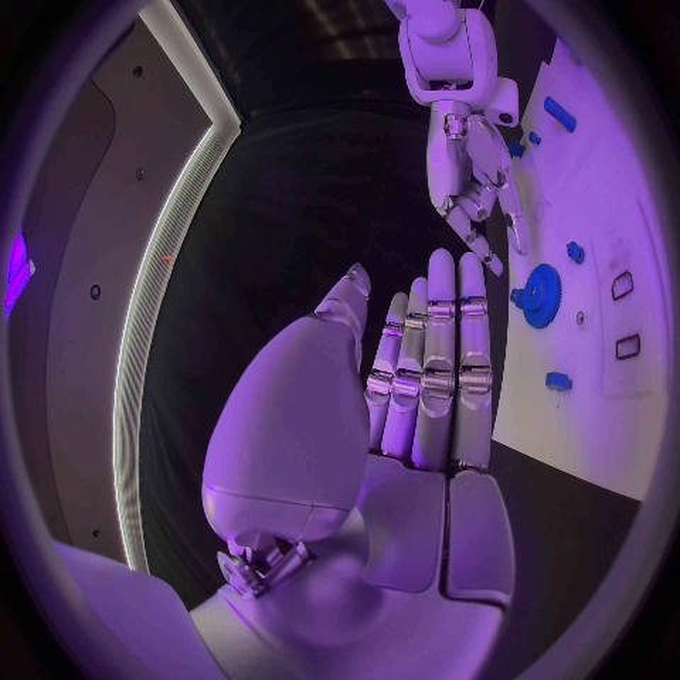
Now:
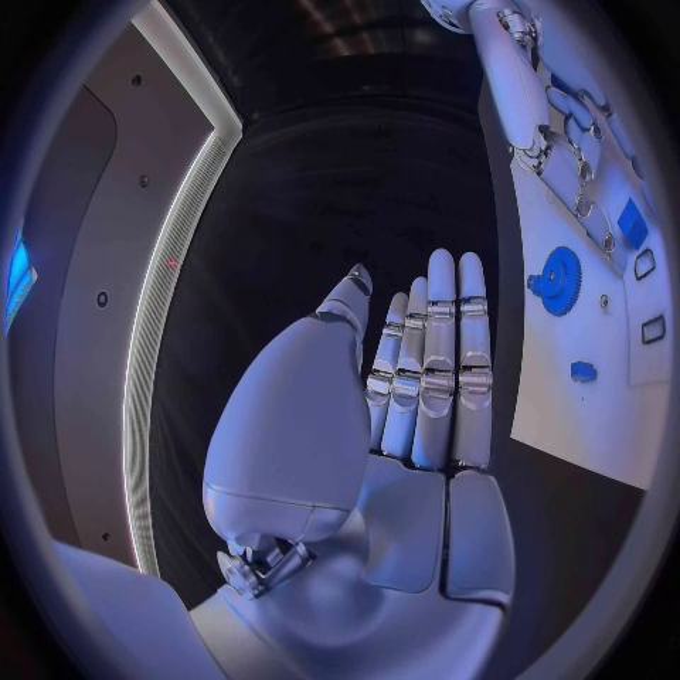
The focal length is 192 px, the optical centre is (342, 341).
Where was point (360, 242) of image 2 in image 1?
[356, 245]
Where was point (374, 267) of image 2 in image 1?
[372, 267]
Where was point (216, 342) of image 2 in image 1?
[209, 339]
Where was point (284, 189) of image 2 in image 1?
[281, 188]
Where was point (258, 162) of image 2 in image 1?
[255, 159]
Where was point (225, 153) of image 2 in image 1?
[223, 149]
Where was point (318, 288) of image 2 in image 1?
[313, 288]
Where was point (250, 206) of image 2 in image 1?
[246, 203]
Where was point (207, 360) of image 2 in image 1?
[200, 357]
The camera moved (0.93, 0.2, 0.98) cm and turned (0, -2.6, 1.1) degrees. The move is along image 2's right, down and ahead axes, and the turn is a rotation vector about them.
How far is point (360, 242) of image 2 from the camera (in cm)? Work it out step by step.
Same point in image 1: (356, 245)
Lens distortion: too large to triangulate
Depth ≈ 63.6 cm
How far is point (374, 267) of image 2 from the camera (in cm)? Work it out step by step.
Same point in image 1: (372, 267)
Lens distortion: too large to triangulate
Depth ≈ 61.0 cm
